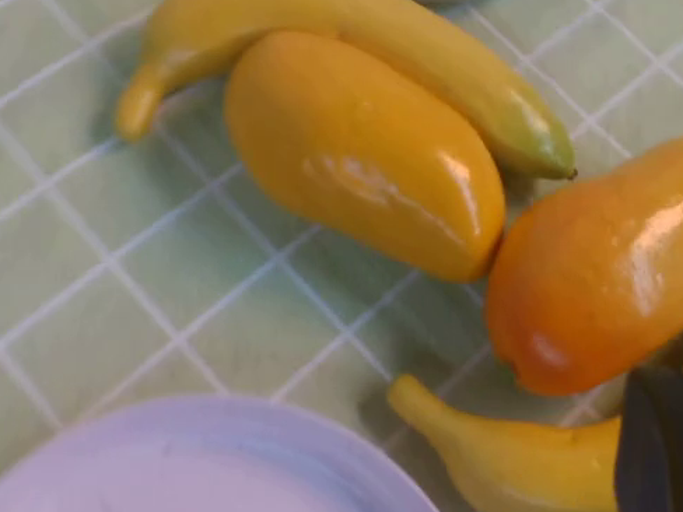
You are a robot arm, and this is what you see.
How far into the scene is point (410, 495), counting from the camera?
Answer:
28 cm
Depth-wise, which is further back, point (386, 414) or point (130, 25)?
Answer:
point (130, 25)
I'd like the distance from the camera to point (158, 272).
Answer:
32 cm
